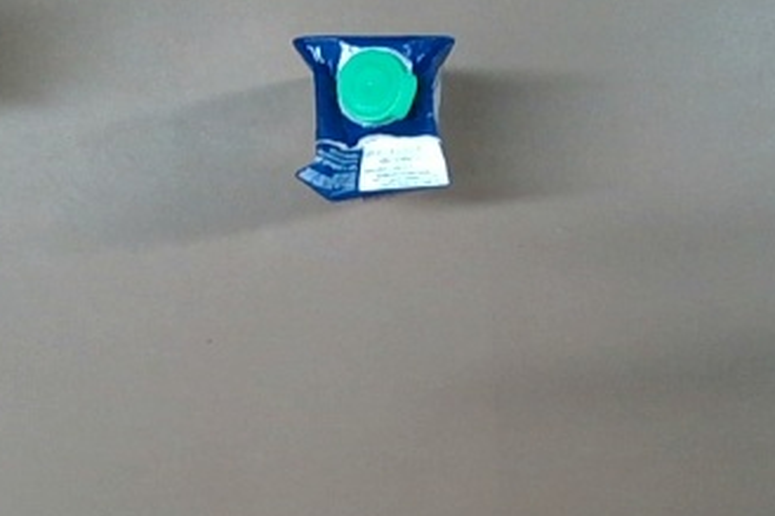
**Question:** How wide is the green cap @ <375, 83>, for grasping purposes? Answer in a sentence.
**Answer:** A gripper closing on the green cap @ <375, 83> needs an opening of about 3.4 centimeters.

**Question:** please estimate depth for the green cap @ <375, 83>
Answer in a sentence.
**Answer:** In this image, the depth of the green cap @ <375, 83> is roughly 39.0 centimeters.

